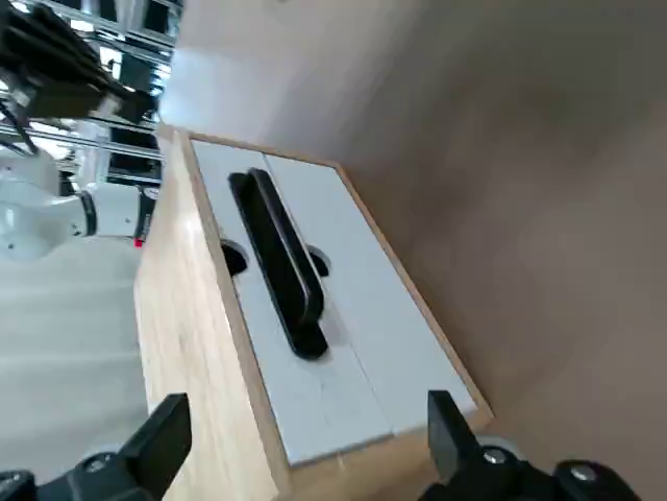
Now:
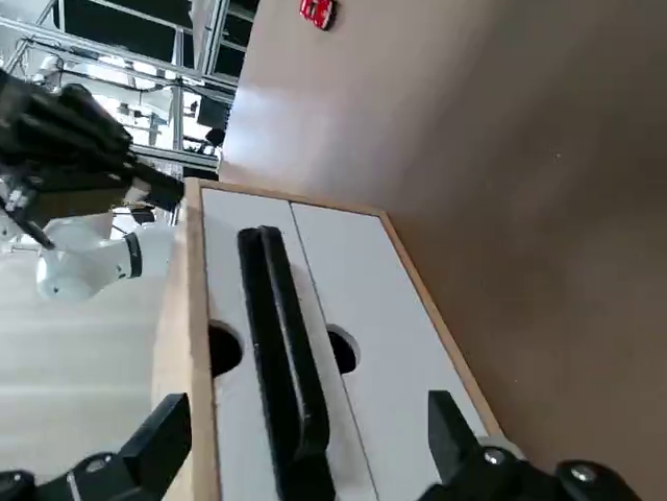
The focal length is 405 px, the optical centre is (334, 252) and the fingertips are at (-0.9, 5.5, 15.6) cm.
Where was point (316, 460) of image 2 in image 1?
[314, 326]
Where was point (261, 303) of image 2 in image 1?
[256, 227]
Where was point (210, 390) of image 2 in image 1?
[231, 284]
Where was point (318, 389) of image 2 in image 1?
[314, 278]
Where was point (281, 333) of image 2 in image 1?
[282, 243]
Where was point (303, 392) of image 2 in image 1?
[304, 279]
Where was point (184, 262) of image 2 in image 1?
[189, 197]
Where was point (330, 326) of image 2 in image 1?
[308, 246]
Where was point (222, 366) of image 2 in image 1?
[234, 270]
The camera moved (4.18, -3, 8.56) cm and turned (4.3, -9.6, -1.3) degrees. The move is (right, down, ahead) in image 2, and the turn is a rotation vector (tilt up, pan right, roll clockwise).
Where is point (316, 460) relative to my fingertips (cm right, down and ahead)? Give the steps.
Match in image 1: (314, 326)
Lens distortion: small
With the camera's turn undone = (314, 326) rotated by (-4.3, 9.6, 1.3) degrees = (380, 359)
Disparity in y = 359 - 460 = -101 px
Pixels from centre = 359 - 252 = 107 px
Depth = (focal length × move down - pixels from centre × move ahead) / disparity = (405 × (-3) - 107 × 8.56) / (-101) = (-1215 - 915.92) / (-101) = -2130.92 / (-101) = 21.1 cm
Right of the camera = (x - centre x) × depth / focal length = (316 - 334) × 21.1 / 405 = -0.9 cm
Down from the camera = (y - centre y) × depth / focal length = (460 - 252) × 21.1 / 405 = 10.8 cm
From the fingertips = (right, down, depth) - fingertips = (-0.9, 10.8, 21.1) - (-0.9, 5.5, 15.6) = (0.0, 5.3, 5.5) cm
Would the fingertips close on that exact spot? no
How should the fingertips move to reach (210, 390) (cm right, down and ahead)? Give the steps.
Match in image 1: (231, 284)
Lens distortion: small
With the camera's turn undone = (231, 284) rotated by (-4.3, 9.6, 1.3) degrees = (299, 312)
Disparity in x = 299 - 210 = 89 px
Pixels from centre = 299 - 334 = -35 px
Depth = (focal length × move right - pixels from centre × move ahead) / disparity = (405 × 4.18 - (-35) × 8.56) / 89 = (1692.9 - (-299.6)) / 89 = 1992.5 / 89 = 22.4 cm
Right of the camera ≈ -7.0 cm
Down from the camera ≈ 7.7 cm
From the fingertips = (right, down, depth) - fingertips = (-7.0, 7.7, 22.4) - (-0.9, 5.5, 15.6) = (-6.1, 2.2, 6.8) cm
Would the fingertips close on that exact spot? no
